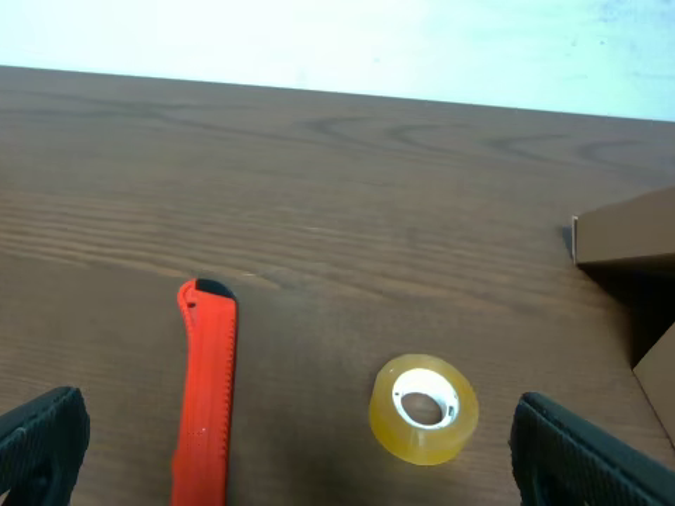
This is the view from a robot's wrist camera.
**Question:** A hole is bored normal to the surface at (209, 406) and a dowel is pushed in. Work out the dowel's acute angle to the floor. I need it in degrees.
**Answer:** 84 degrees

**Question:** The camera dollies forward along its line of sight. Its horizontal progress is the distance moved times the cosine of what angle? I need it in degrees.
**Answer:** 41 degrees

